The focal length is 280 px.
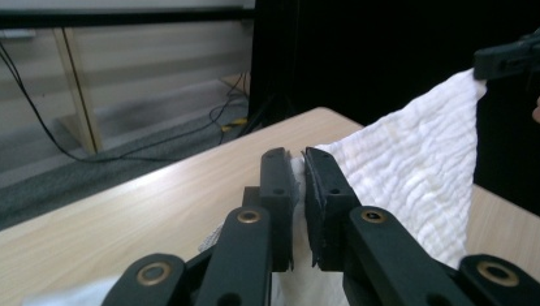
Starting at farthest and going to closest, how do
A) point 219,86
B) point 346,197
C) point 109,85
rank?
point 219,86 > point 109,85 > point 346,197

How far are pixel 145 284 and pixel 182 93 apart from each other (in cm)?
211.1

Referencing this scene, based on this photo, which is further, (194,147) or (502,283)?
(194,147)

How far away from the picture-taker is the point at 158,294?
5.0 centimetres

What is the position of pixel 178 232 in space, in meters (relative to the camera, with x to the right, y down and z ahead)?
(-0.116, 0.101, 0.358)

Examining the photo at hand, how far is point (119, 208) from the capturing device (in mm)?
373

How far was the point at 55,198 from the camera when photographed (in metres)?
1.152

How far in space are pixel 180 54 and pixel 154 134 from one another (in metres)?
0.481

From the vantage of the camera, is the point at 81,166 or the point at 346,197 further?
the point at 81,166

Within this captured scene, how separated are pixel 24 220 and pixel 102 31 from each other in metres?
0.811

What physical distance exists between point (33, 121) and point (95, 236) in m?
1.151

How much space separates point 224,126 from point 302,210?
175.3 centimetres

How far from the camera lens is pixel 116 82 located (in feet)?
4.326

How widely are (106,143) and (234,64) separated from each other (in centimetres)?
89.7

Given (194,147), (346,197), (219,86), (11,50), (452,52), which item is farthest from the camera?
(219,86)

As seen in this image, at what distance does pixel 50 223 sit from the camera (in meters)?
0.340

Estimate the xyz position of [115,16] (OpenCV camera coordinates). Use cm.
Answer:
(-51.3, -45.3, 92.0)

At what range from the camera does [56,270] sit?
0.974 ft

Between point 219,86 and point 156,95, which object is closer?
point 156,95

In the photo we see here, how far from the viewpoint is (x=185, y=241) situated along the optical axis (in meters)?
0.348

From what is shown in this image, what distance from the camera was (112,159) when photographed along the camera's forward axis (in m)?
1.390

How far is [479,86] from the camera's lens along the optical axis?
0.810ft

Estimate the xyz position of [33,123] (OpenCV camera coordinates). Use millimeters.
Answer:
(-989, -125, 1154)
